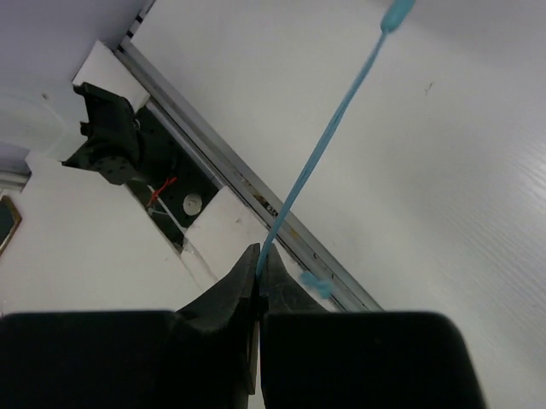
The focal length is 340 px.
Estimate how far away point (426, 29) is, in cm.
33.0
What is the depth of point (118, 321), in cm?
3.3
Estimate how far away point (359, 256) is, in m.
0.34
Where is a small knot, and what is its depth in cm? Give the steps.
Location: (322, 285)
Edge pixels: (303, 271), (331, 293)
Apparent span = √((331 - 303)² + (293 - 271)²) = 36 px
True span ≈ 3.6 cm
Depth = focal length · true span / apparent span = 340 · 3.6 / 36 = 34.0 cm
